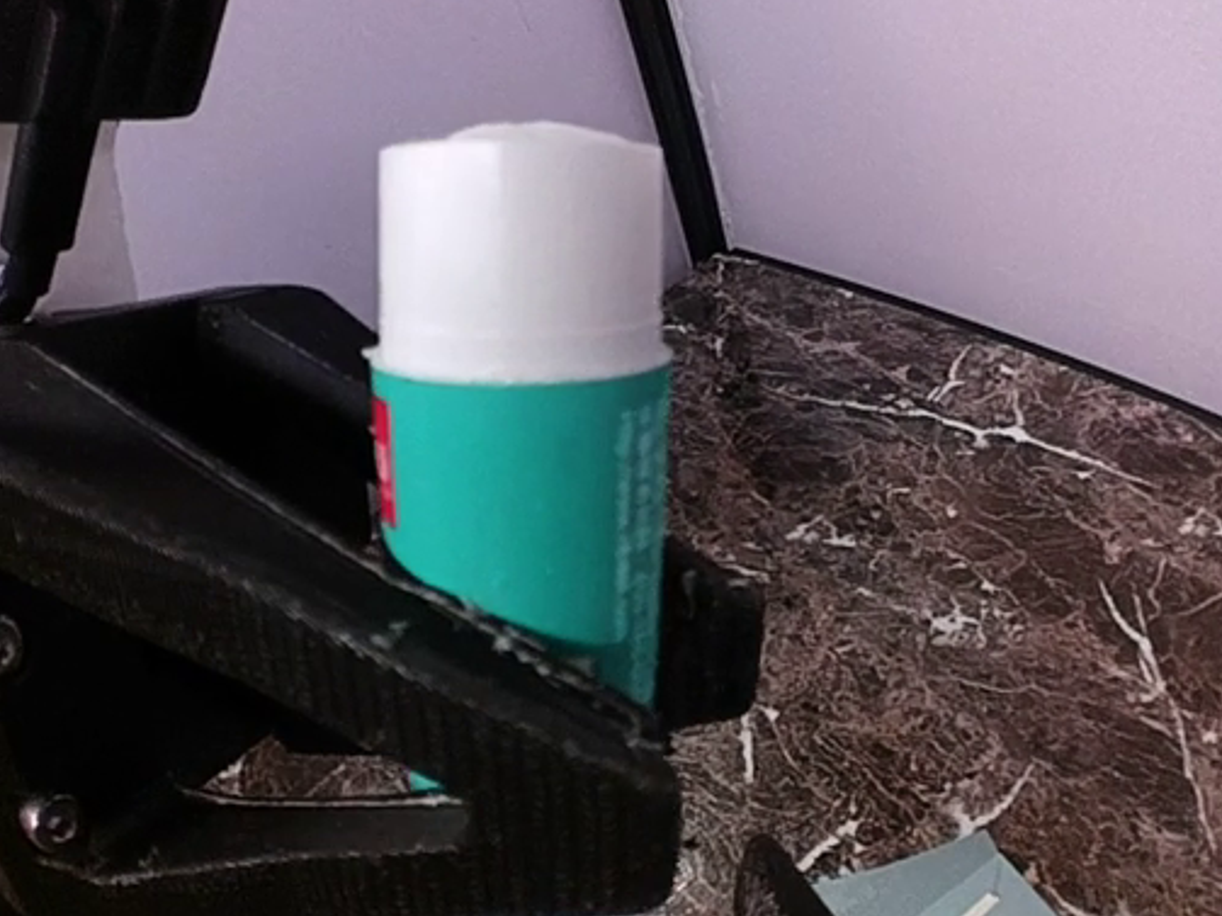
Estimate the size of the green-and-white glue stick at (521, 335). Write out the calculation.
Actual span: about 3.6 cm
Endpoints: (512, 623), (528, 126)
Span in the image = sqrt((528 - 512)^2 + (623 - 126)^2) = 497 px
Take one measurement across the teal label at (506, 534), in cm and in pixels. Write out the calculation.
Actual span: about 2.1 cm
Endpoints: (385, 534), (662, 534)
Span in the image = 662 - 385 = 277 px
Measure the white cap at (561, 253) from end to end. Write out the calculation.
Actual span: about 2.1 cm
Endpoints: (380, 253), (662, 253)
Span in the image = 662 - 380 = 282 px
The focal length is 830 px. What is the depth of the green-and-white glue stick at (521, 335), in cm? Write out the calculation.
Distance = focal length * actual span / span in the image = 830 * 3.6 / 497 = 6.0 cm
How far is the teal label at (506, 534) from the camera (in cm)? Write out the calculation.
Distance = focal length * actual span / span in the image = 830 * 2.1 / 277 = 6.3 cm
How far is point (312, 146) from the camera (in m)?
0.540
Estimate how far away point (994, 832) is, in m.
0.333
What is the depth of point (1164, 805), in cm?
30.8
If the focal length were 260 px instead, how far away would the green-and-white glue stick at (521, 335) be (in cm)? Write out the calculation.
Distance = focal length * actual span / span in the image = 260 * 3.6 / 497 = 1.9 cm
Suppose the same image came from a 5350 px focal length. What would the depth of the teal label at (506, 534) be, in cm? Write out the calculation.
Distance = focal length * actual span / span in the image = 5350 * 2.1 / 277 = 40.6 cm
